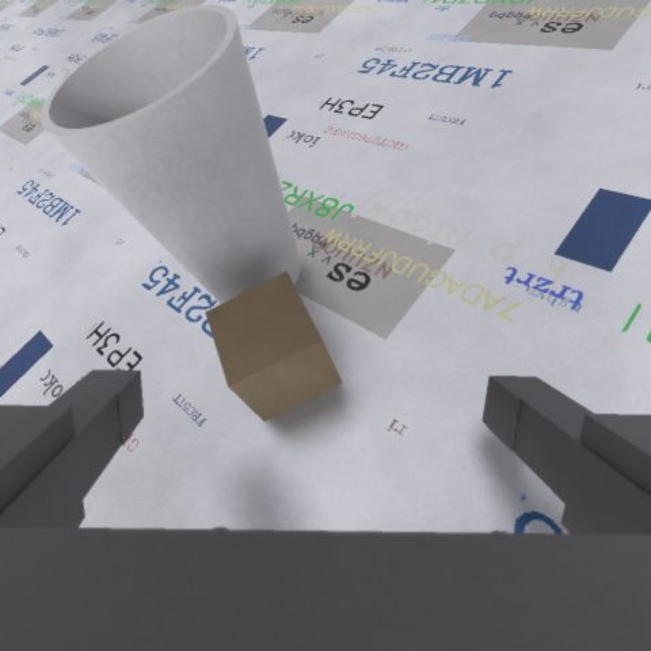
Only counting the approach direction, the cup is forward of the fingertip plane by 1.2 centimetres.
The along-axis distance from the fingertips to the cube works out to 1.7 centimetres.
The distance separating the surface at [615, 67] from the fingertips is 22.8 centimetres.
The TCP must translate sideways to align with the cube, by 1.3 centimetres to the left.
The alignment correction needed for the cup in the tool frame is 3.7 centimetres to the left and 7.0 centimetres up.
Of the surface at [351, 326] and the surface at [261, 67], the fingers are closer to the surface at [351, 326].
